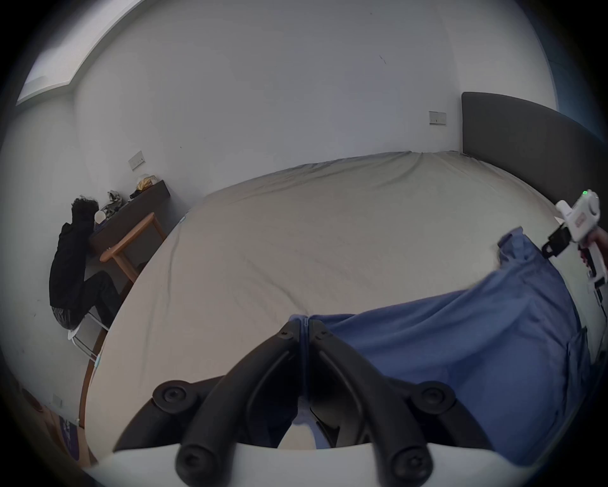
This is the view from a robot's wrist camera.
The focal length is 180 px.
Of the spot at x=206, y=355 and the spot at x=164, y=334, the lower depth value goes to the spot at x=206, y=355.
Between the spot at x=206, y=355 and the spot at x=154, y=227, the distance is one thousand forty-two millimetres.
The spot at x=293, y=270 appears at a camera distance of three hundred eighty-five millimetres.
Along the camera's viewing axis, the spot at x=423, y=264 is three hundred twelve millimetres out.
Of the spot at x=265, y=103 and the spot at x=456, y=272, the shallower in depth is the spot at x=456, y=272.
The distance from the camera to the spot at x=154, y=227 comes out to eight hundred eighty-two millimetres.
